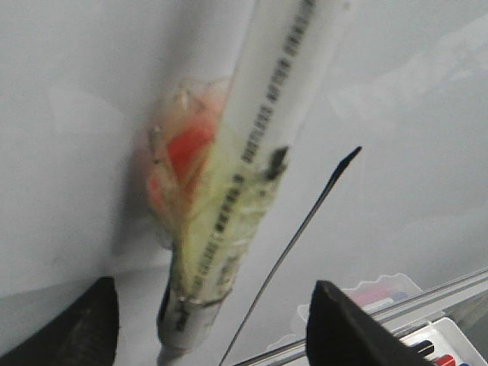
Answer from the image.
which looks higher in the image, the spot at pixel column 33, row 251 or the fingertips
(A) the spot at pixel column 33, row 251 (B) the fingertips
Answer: (A) the spot at pixel column 33, row 251
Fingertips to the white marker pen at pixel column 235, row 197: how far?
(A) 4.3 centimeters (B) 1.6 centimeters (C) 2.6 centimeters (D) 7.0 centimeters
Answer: (A) 4.3 centimeters
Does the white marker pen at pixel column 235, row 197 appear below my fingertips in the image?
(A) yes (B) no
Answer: (B) no
